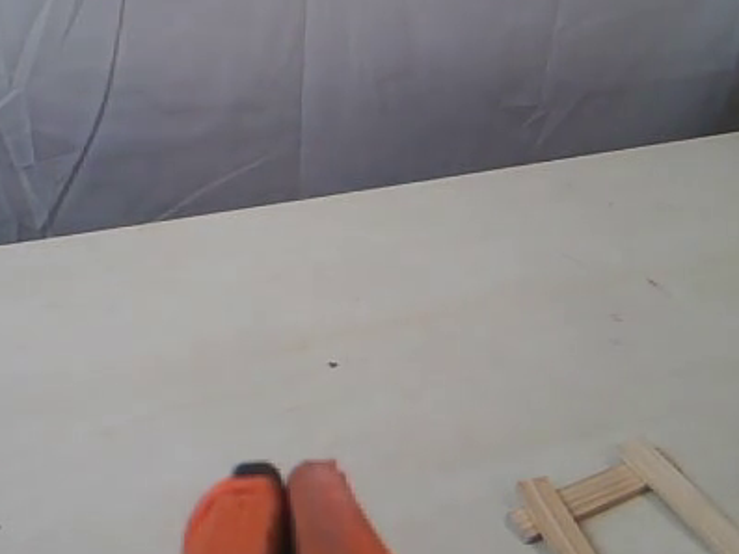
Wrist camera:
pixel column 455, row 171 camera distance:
95.7 cm
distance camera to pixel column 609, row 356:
62.5 cm
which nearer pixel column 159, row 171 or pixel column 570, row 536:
pixel column 570, row 536
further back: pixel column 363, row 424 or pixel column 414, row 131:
pixel column 414, row 131
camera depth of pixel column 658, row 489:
52.3 cm
